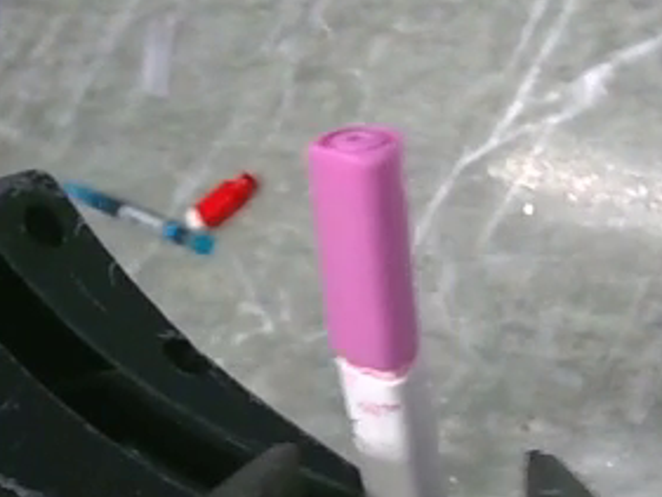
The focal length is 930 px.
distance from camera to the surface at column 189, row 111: 0.516 m
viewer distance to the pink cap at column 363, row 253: 0.120 m
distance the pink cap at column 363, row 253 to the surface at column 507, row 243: 0.290 m
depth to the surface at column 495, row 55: 0.418 m
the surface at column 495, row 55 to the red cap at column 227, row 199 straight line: 0.152 m
